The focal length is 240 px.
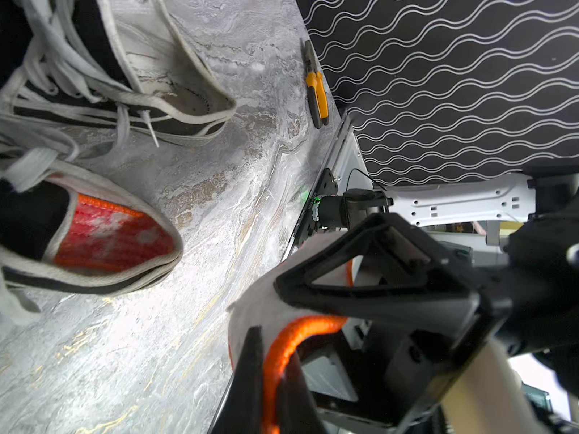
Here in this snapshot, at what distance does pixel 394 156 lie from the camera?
71.6cm

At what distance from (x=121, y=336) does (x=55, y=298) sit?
0.227 ft

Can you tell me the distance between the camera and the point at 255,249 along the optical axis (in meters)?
0.39

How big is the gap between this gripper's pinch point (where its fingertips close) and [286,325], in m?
0.01

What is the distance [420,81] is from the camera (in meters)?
0.54

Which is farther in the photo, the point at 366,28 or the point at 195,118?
the point at 366,28

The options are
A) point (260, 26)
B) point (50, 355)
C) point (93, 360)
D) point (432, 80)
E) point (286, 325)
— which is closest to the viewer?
point (286, 325)

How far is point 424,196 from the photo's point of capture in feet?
1.43

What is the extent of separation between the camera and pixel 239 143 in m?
0.35

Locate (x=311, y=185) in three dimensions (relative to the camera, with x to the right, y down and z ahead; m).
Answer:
(0.044, -0.065, 0.518)

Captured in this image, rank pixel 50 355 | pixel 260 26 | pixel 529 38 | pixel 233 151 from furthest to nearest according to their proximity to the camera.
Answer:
pixel 529 38 > pixel 260 26 > pixel 233 151 > pixel 50 355

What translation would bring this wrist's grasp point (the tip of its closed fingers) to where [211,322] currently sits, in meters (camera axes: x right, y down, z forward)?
(-0.098, 0.084, 0.223)

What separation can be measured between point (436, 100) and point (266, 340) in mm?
647

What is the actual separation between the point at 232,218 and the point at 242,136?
117 millimetres

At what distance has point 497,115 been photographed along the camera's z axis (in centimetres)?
54.1

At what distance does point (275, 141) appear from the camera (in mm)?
422

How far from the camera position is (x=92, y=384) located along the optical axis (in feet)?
0.71

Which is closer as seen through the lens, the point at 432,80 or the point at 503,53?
the point at 503,53

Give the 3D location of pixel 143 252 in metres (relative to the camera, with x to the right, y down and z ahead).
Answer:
(-0.136, 0.031, 0.217)

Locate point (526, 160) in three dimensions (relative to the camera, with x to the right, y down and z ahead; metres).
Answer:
(0.534, -0.122, 0.589)

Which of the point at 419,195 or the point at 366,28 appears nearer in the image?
the point at 419,195

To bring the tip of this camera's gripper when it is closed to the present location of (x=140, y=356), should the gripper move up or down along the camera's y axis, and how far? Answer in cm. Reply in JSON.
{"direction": "down", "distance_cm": 9.2}

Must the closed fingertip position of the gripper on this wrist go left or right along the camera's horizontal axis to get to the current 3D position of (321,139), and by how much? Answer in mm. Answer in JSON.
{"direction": "right", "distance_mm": 77}

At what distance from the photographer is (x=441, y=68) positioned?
1.683 feet

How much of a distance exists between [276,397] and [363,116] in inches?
27.27

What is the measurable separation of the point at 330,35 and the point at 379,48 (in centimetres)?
11.1

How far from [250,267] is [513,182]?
0.43 metres
